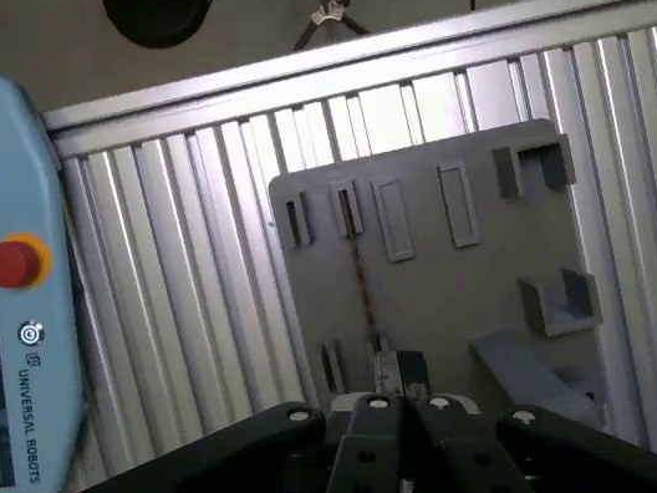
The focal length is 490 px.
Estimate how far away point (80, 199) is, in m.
0.35
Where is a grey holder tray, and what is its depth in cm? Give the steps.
Pixel: (462, 220)
Edges: (300, 322), (580, 268)
Apparent size = √((580 - 300)² + (322 - 268)²) = 285 px
Physical size ≈ 20.3 cm
Distance = focal length · physical size / apparent size = 490 · 20.3 / 285 = 34.9 cm
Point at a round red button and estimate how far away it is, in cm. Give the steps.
Pixel: (11, 264)
Edges: (11, 242), (11, 288)
Apparent size = 288 - 242 = 46 px
Physical size ≈ 2.9 cm
Distance = focal length · physical size / apparent size = 490 · 2.9 / 46 = 30.9 cm
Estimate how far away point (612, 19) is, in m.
0.35
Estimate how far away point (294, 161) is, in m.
0.35
